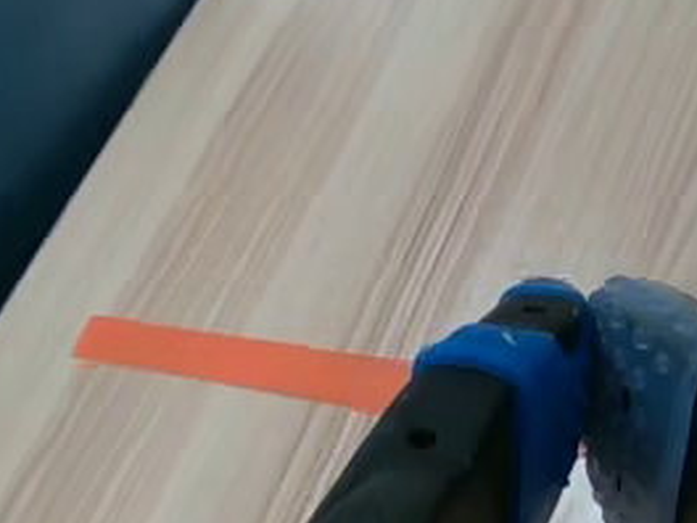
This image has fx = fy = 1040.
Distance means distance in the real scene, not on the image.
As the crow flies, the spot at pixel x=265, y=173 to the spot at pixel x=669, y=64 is 17.5 centimetres.
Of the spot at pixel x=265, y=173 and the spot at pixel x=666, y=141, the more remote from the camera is the spot at pixel x=265, y=173.
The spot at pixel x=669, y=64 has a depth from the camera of 36.1 centimetres.
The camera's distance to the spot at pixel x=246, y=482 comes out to 35.0 centimetres.
